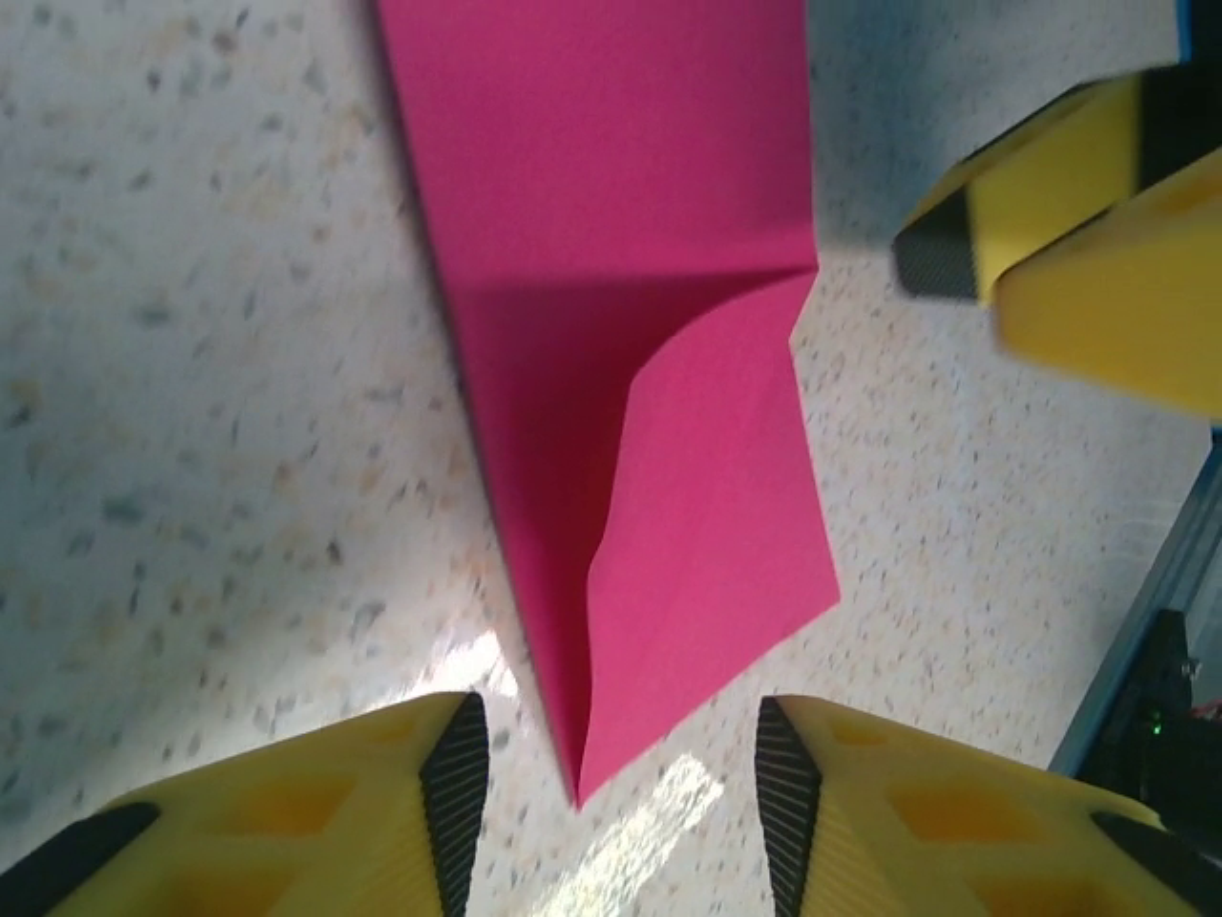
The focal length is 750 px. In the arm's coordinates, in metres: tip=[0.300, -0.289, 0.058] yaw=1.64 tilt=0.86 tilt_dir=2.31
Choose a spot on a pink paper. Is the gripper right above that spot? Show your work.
Pink paper: at (613, 151)
Where the gripper would land: (438, 658)
Error right in the image ≈ 0.036 m
Error up in the image ≈ 0.098 m
Image right, in the arm's axes = (cos(yaw), sin(yaw)) = (cos(1.64), sin(1.64)) = (-0.069, 0.998)
Image up, in the arm's axes = (-sin(yaw), cos(yaw)) = (-0.998, -0.069)
Move = error right · image right + error up · image up = 0.036 · (-0.069, 0.998) + 0.098 · (-0.998, -0.069) = (-0.100, 0.029) m
New position = tip + move = (0.300, -0.289) + (-0.100, 0.029) = (0.200, -0.260) m
Length of the move = √((-0.100)² + 0.029²) = 0.104 m
Lined up (within 0.02 m)? 0.104 ≥ 0.02, so no
